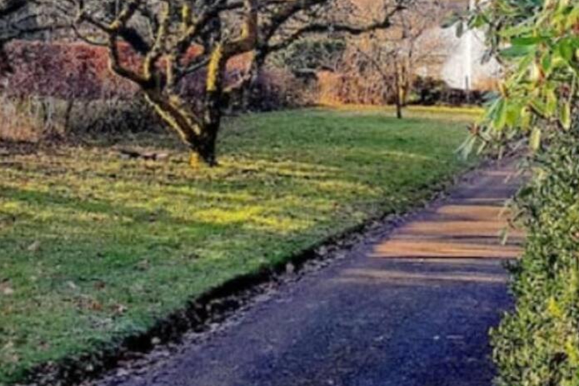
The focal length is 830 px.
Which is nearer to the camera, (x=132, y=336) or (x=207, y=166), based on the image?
(x=132, y=336)

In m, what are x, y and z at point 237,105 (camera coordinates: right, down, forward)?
(-1.32, -2.30, 22.10)

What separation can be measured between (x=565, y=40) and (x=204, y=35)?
1170 centimetres

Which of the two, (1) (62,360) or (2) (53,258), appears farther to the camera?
(2) (53,258)

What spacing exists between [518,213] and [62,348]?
2998mm

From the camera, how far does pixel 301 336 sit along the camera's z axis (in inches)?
225

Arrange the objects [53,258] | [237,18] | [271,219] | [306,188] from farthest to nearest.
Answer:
[237,18], [306,188], [271,219], [53,258]

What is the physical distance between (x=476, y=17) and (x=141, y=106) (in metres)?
14.5

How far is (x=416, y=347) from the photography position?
5424mm

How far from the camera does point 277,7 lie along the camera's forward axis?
1204cm

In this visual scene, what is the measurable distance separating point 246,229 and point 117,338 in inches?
130

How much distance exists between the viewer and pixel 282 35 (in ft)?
43.1

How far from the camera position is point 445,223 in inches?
392

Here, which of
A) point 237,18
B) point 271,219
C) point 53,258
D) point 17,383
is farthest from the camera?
point 237,18

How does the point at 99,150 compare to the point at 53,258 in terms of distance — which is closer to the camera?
the point at 53,258

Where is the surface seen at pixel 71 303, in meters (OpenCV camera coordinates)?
(-1.49, 0.75, 6.16)

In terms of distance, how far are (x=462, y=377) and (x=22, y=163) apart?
907cm

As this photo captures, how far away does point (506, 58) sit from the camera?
2.53 m

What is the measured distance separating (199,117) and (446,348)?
8.96 meters

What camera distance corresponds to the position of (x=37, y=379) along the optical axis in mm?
4908

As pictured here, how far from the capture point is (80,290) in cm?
647

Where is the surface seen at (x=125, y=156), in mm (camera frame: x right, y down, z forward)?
(-2527, -597, 13557)

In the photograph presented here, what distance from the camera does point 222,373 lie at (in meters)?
5.11
